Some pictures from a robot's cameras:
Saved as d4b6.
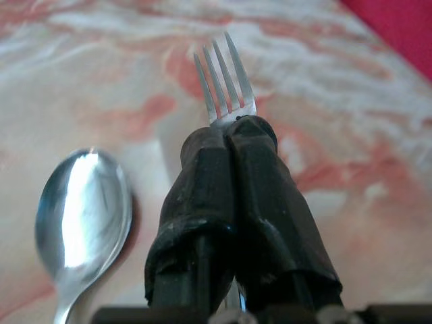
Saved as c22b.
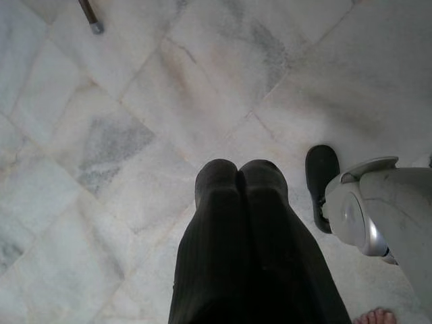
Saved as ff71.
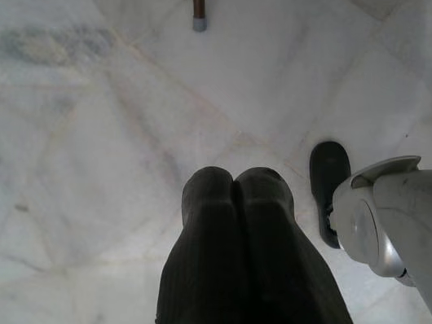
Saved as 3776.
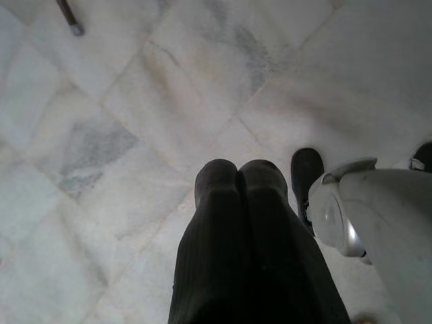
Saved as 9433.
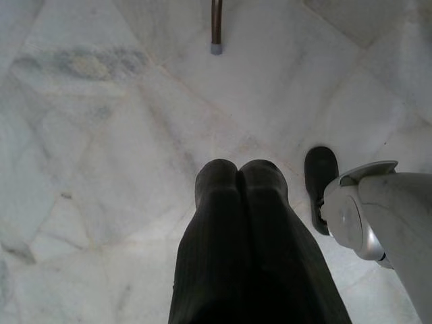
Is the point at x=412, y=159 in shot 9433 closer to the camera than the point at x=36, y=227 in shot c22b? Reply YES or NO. YES
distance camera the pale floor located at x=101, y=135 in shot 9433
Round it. Approximately 68 cm
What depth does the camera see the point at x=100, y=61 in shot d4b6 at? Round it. Approximately 21 cm
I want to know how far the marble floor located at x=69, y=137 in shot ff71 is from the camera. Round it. Approximately 66 cm
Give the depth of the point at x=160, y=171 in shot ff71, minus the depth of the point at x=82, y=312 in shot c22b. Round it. -13 cm
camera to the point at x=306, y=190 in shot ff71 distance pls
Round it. Approximately 61 cm
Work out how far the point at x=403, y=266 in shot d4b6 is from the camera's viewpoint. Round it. Approximately 12 cm
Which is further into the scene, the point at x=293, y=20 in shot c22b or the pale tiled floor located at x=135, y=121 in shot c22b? The pale tiled floor located at x=135, y=121 in shot c22b
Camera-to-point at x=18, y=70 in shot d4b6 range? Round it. Approximately 21 cm
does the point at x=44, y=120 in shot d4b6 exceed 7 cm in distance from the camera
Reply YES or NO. YES
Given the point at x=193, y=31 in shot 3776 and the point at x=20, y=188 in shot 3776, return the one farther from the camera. The point at x=20, y=188 in shot 3776
